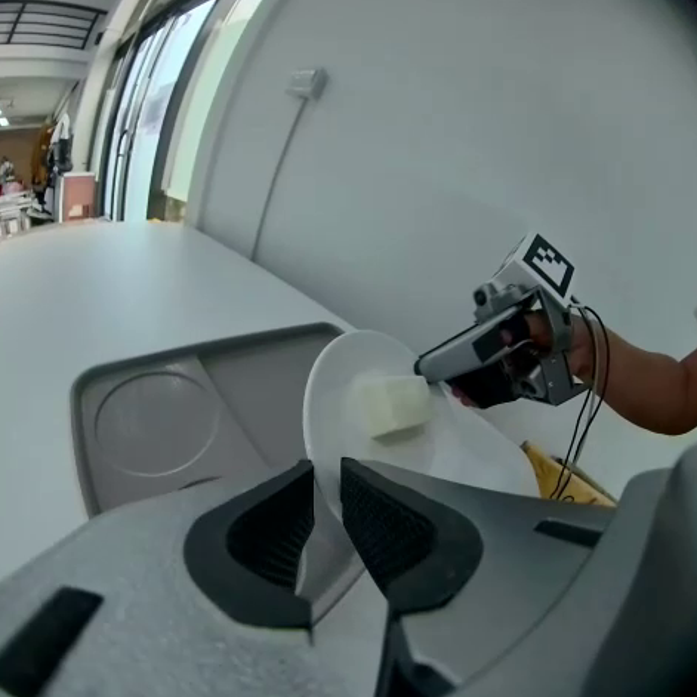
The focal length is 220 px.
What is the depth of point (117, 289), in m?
0.282
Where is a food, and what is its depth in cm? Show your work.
Pixel: (389, 409)
Edge pixels: (387, 375), (404, 431)
Apparent size = √((404 - 387)² + (431 - 375)²) = 59 px
True size ≈ 3.8 cm
Distance = focal length · true size / apparent size = 220 · 3.8 / 59 = 14.2 cm
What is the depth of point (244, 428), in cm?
17.7
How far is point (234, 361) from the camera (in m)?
0.232
